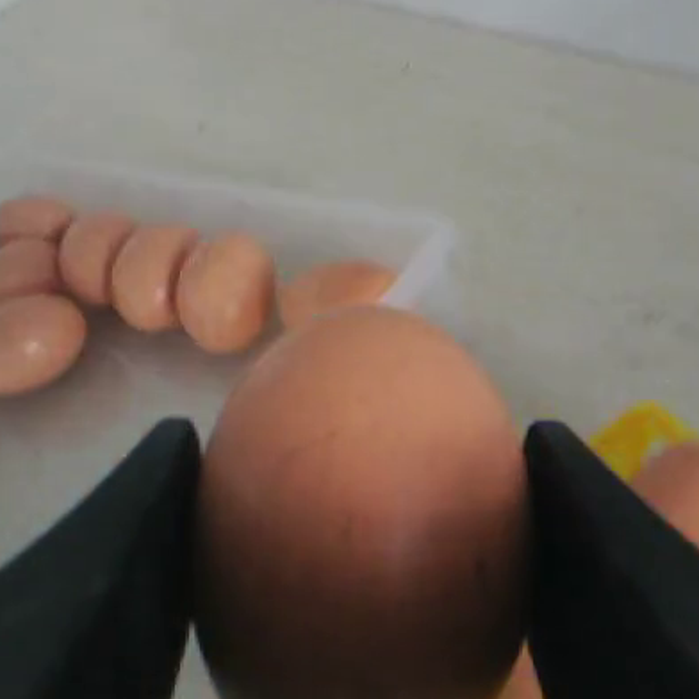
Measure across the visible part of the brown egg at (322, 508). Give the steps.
Physical size ≈ 3.8 cm
Opposite edges: (198, 505), (526, 514)
Size in pixels = √((526 − 198)² + (514 − 505)²) = 328 px
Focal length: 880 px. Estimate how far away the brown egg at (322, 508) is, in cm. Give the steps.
Distance = focal length × physical size / size in pixels = 880 × 3.8 / 328 = 10.2 cm
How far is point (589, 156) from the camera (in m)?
0.426
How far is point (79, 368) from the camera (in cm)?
42.8
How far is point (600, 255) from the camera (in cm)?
37.2
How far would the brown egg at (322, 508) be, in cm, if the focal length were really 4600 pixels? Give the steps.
Distance = focal length × physical size / size in pixels = 4600 × 3.8 / 328 = 53.3 cm
